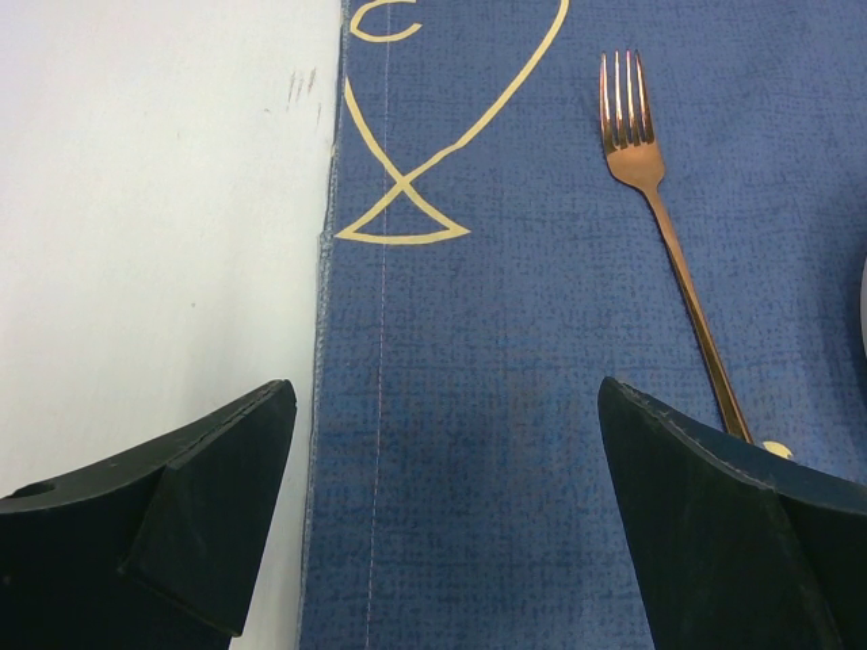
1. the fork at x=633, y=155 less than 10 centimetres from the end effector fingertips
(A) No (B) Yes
A
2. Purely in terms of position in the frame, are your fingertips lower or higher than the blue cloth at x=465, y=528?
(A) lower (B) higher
B
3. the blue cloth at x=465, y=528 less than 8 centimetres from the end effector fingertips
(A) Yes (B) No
A
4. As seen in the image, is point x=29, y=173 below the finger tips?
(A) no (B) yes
A
